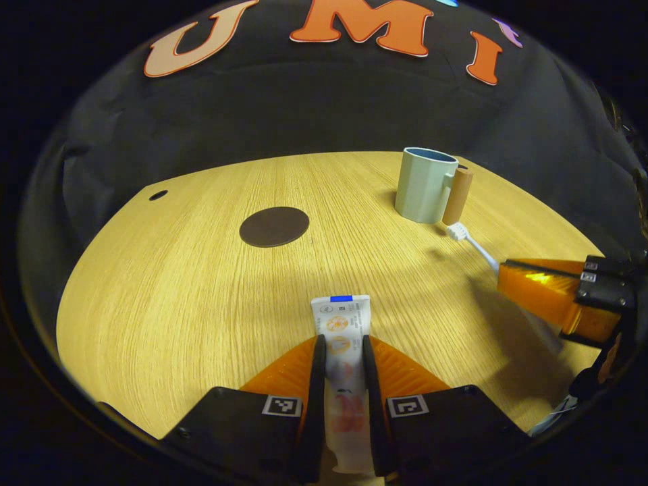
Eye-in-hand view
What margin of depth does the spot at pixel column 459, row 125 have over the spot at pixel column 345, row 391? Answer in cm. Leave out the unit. 41.7
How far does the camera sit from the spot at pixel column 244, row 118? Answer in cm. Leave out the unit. 46.0
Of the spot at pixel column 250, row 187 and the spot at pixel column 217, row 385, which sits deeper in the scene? spot at pixel column 250, row 187
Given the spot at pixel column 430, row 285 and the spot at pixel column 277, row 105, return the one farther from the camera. spot at pixel column 277, row 105
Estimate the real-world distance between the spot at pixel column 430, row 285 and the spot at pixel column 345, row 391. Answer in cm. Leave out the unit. 14.8
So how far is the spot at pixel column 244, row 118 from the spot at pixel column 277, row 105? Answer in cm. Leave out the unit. 9.5
